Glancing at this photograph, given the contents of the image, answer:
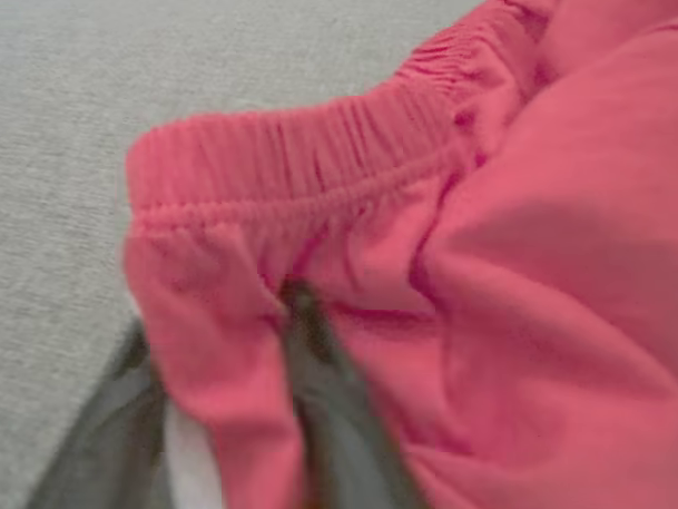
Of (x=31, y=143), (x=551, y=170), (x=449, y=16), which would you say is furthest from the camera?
(x=449, y=16)

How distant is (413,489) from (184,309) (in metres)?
0.037

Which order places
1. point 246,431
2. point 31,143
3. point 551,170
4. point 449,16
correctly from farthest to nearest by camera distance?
point 449,16 → point 31,143 → point 551,170 → point 246,431

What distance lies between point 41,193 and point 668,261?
0.129m

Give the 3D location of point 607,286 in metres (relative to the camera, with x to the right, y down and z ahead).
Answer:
(0.037, 0.005, 0.085)

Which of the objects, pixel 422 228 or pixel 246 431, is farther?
pixel 422 228

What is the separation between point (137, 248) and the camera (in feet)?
0.242

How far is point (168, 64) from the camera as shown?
177mm

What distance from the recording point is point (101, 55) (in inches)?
7.20

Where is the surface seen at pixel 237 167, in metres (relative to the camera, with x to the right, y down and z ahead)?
(-0.015, -0.013, 0.081)

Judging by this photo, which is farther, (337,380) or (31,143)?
(31,143)

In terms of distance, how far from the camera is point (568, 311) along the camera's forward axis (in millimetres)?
83

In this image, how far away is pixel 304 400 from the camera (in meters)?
0.074

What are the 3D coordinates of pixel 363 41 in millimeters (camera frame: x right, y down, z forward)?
(8, -72, 192)

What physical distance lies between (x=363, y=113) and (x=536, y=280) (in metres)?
0.036

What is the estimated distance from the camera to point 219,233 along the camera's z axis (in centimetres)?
7.7

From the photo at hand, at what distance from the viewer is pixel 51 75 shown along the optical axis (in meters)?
0.173

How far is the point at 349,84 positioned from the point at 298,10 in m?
0.065

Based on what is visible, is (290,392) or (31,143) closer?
(290,392)

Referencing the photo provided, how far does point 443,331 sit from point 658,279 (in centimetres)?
2.9

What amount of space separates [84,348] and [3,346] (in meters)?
0.017

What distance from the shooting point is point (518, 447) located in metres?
0.078

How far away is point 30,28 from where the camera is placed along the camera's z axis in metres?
0.202
